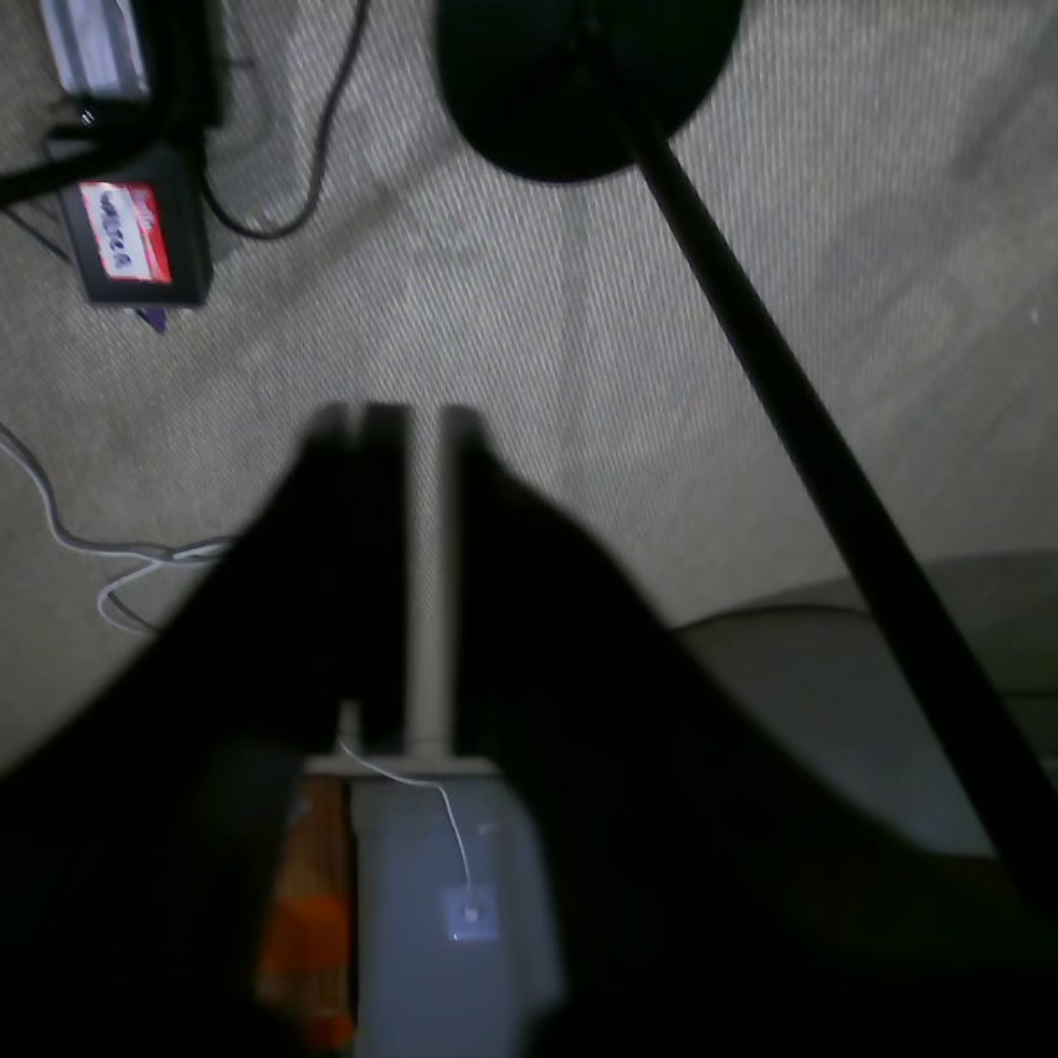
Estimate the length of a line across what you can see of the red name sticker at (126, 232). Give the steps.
Actual size ≈ 7.2 cm
Endpoints: (115, 184), (137, 280)
Size in pixels = √((137 - 115)² + (280 - 184)²) = 98 px
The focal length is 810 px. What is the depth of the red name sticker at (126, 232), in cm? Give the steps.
Distance from the camera = focal length · actual size / size in pixels = 810 · 7.2 / 98 = 59.5 cm
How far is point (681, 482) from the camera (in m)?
0.970
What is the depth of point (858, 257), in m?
0.754
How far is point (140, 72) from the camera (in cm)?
53.9
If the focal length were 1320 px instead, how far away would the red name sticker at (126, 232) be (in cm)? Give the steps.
Distance from the camera = focal length · actual size / size in pixels = 1320 · 7.2 / 98 = 97.0 cm
